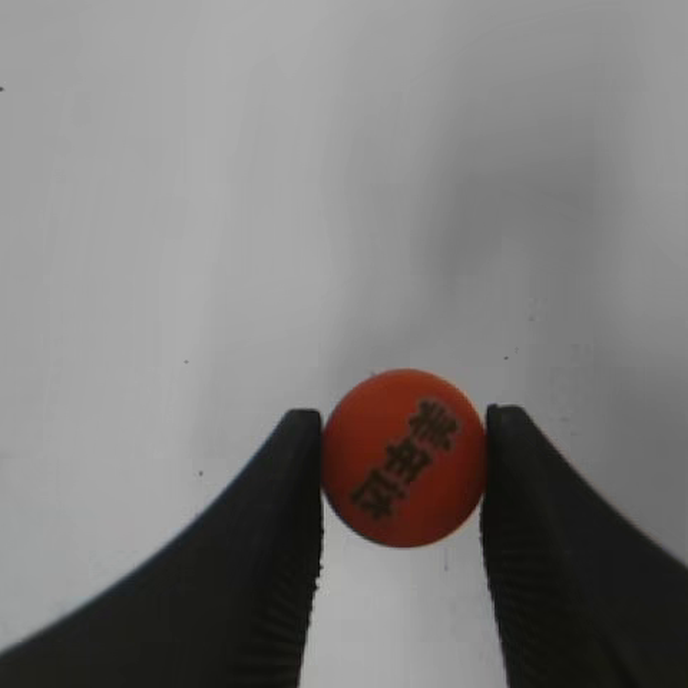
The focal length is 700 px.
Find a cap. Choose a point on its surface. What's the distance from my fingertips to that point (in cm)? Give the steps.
Where the fingertips would meet: at (406, 465), depth ≈ 12.1 cm
Cap: at (403, 457), depth ≈ 11.5 cm
Ahead = object depth - fingertip depth = 11.5 - 12.1 = -0.6 cm
Right of the fingertips ≈ 0.0 cm
Down from the fingertips ≈ -0.3 cm
Straight-line distance = √(ahead² + right² + down²) = √((-0.6)² + 0.0² + (-0.3)²) = 0.7 cm
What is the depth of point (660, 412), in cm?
18.1
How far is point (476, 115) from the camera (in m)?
0.19
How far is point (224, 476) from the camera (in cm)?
18.2
